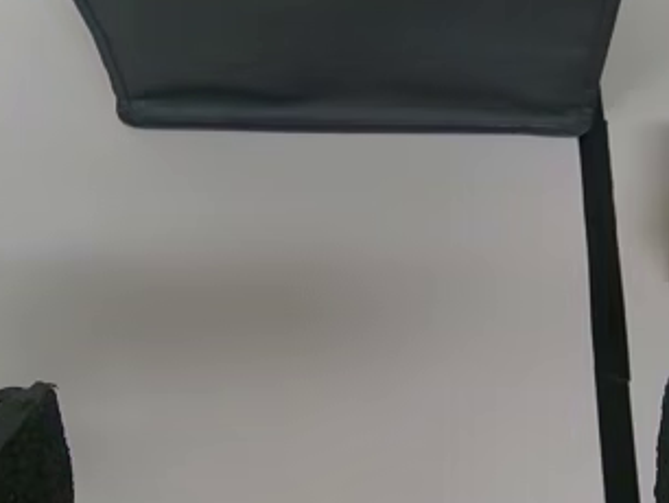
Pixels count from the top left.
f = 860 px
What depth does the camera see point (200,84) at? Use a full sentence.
From the viewpoint of this photo, point (200,84) is 549 millimetres away.

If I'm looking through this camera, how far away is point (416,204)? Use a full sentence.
The camera is separated from point (416,204) by 526 millimetres.

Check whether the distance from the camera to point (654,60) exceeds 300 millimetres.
Yep.

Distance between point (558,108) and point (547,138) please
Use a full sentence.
As the crow flies, point (558,108) to point (547,138) is 20 millimetres.

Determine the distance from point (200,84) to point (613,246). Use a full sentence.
A string stretched from point (200,84) to point (613,246) would measure 269 millimetres.

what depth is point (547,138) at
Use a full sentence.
From the look of it, point (547,138) is 546 millimetres from the camera.

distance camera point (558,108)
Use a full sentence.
Point (558,108) sits 536 millimetres from the camera.

